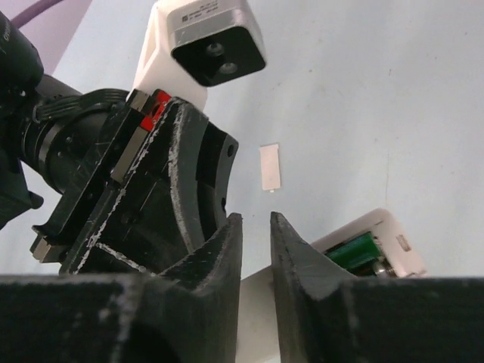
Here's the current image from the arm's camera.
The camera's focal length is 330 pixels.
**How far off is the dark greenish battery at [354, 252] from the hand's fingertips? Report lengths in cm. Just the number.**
4.5

